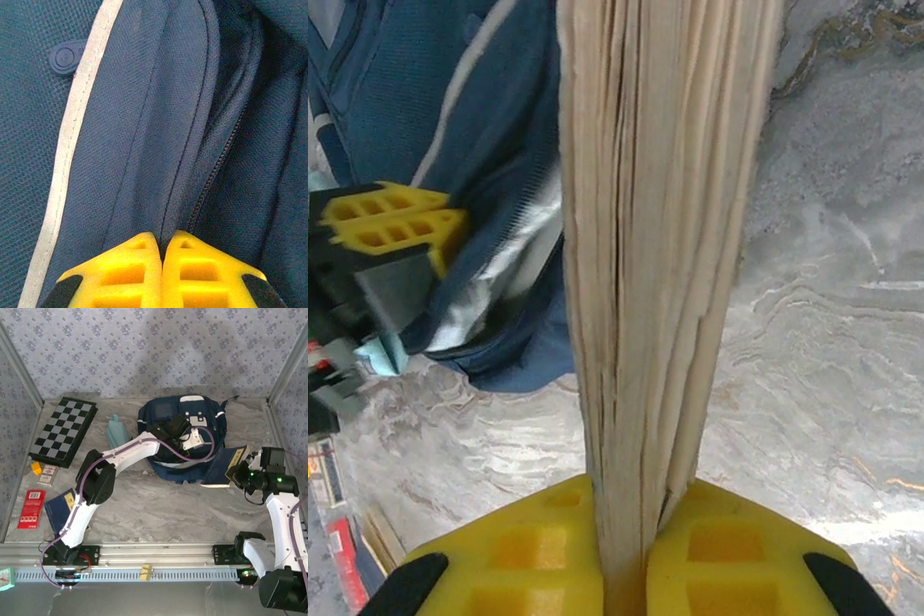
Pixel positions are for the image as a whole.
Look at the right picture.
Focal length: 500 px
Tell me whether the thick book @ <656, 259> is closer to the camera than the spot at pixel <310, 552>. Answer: yes
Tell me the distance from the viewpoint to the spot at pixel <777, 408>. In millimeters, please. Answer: 248 mm
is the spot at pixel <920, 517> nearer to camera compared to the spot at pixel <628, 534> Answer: no
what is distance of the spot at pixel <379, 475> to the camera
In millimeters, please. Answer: 580 mm
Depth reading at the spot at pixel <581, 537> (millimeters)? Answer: 68 mm
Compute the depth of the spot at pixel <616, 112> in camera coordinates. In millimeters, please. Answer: 56 mm
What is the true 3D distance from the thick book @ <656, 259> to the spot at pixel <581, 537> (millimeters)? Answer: 39 mm
